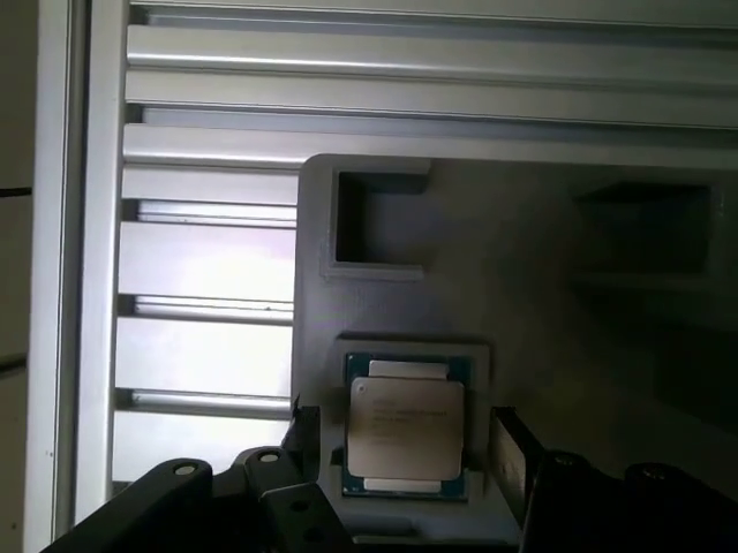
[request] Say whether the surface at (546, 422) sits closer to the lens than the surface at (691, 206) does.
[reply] no
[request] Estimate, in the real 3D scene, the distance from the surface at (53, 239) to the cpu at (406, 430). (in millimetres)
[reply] 162
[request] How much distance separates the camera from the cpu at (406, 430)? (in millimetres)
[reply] 166
